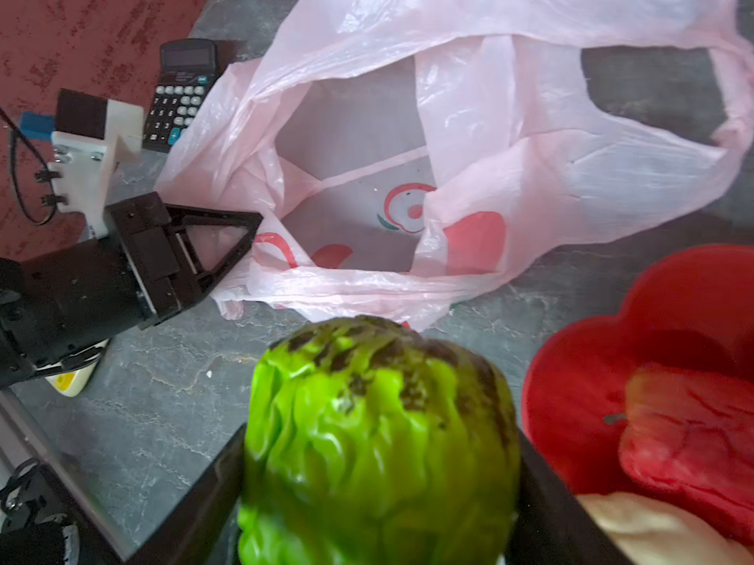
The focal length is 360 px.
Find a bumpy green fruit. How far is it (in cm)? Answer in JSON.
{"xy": [378, 429], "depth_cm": 6.8}
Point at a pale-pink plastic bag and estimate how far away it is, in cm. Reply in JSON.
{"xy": [501, 110], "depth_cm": 21.5}
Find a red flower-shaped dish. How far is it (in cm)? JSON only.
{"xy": [696, 272], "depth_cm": 19.3}
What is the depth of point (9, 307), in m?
0.18
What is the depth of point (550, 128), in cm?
21.9
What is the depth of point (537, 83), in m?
0.22
